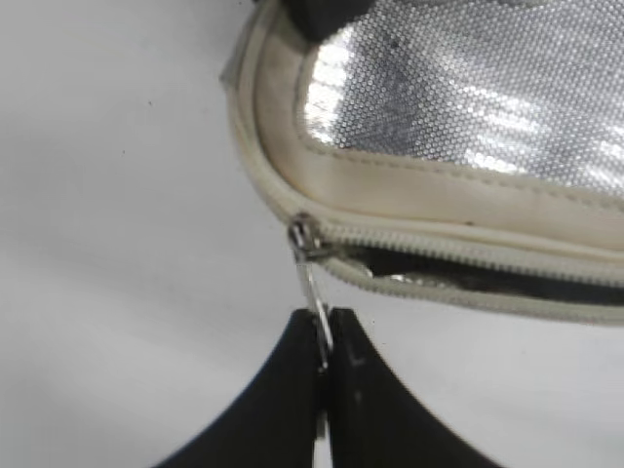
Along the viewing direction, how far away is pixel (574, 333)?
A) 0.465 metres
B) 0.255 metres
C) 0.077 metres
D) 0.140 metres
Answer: B
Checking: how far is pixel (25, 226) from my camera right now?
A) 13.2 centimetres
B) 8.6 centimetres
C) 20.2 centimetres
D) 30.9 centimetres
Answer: D
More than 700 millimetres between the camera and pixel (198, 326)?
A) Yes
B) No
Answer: B
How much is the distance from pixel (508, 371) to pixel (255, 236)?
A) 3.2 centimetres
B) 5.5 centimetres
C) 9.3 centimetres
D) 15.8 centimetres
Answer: D
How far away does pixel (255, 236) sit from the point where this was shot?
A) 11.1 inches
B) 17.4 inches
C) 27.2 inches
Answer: A
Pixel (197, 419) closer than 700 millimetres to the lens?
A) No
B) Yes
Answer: B
